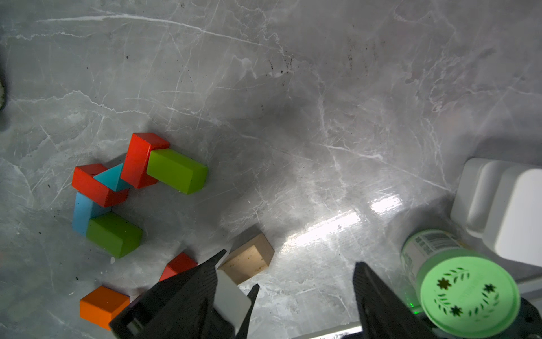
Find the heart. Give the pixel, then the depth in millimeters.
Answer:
(115, 178), 249 millimeters

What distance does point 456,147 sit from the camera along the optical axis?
0.183 metres

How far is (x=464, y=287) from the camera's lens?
0.153 meters

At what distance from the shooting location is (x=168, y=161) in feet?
0.735

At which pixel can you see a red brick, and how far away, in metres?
[178,264], 0.256 metres

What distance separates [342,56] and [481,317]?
24.6cm

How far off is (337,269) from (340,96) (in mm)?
185

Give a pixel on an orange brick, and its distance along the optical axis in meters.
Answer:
(102,305), 0.294 meters

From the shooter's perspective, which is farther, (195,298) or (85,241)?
(85,241)

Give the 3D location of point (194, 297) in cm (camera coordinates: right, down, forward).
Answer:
(-3.7, 5.6, 8.7)

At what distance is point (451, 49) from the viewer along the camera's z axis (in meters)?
0.173

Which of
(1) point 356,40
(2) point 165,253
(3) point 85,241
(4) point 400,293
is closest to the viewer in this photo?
(1) point 356,40

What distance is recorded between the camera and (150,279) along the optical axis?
0.983ft

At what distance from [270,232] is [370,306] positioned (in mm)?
168

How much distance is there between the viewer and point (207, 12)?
0.723 ft

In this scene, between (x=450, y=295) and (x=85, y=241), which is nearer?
(x=450, y=295)

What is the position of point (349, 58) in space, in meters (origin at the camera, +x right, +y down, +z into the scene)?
(0.075, -0.103, 0.193)

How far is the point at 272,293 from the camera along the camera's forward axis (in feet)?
0.828

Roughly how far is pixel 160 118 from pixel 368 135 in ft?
0.853

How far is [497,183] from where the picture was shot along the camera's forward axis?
0.515 feet
